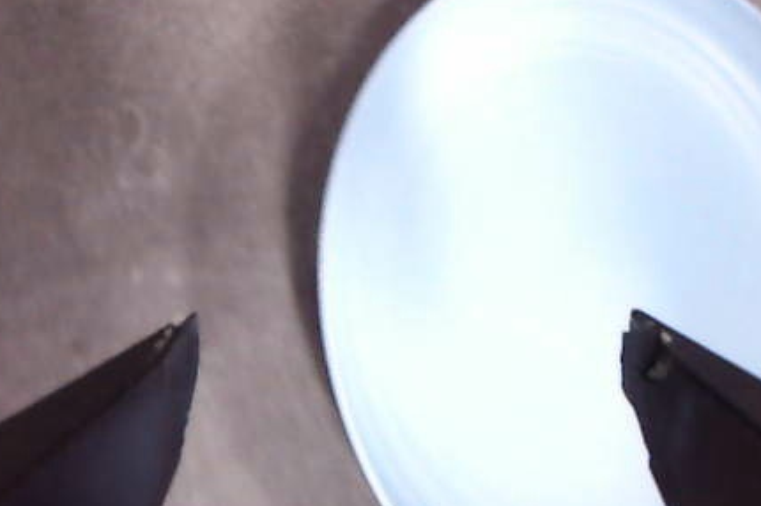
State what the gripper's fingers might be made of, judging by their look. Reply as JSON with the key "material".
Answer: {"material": "dark plastic or metal"}
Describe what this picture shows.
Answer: A pale, bluish-white plate sits on a brownish-grey surface, with the two dark tips of a gripper reaching in from the lower corners.
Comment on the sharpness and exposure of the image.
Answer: Slightly blurry, with overexposed highlights
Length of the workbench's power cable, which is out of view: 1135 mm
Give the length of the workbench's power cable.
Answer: 1135 mm
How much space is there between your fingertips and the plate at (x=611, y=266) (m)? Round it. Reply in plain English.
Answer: 0.15 m away.
